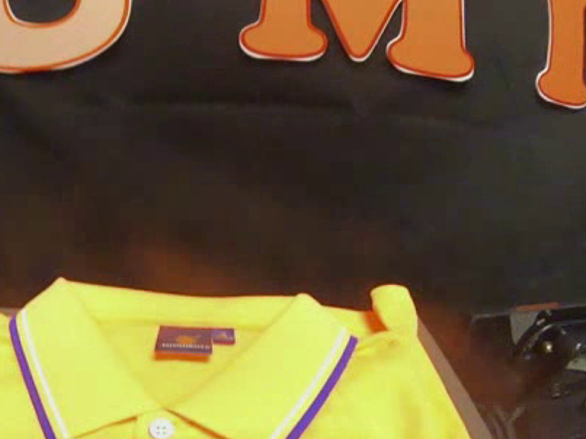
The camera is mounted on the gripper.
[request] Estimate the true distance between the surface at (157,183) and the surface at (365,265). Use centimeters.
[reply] 38.5 centimeters
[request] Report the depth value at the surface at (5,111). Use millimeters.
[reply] 561 millimeters
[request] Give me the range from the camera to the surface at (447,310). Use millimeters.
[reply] 905 millimeters
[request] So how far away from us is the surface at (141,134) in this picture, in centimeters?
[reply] 63.0 centimeters
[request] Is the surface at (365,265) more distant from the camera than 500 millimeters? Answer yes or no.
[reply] Yes
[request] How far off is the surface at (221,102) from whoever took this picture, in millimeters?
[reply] 640 millimeters
